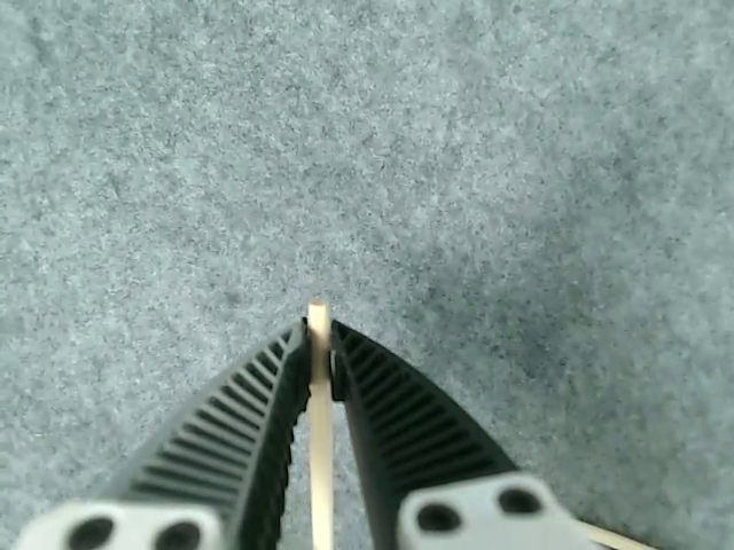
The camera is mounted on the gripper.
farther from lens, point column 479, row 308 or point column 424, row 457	point column 479, row 308
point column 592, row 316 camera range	200mm
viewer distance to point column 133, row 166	191mm
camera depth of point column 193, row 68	188mm
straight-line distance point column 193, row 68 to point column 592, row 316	176mm
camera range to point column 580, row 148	195mm
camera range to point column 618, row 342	202mm
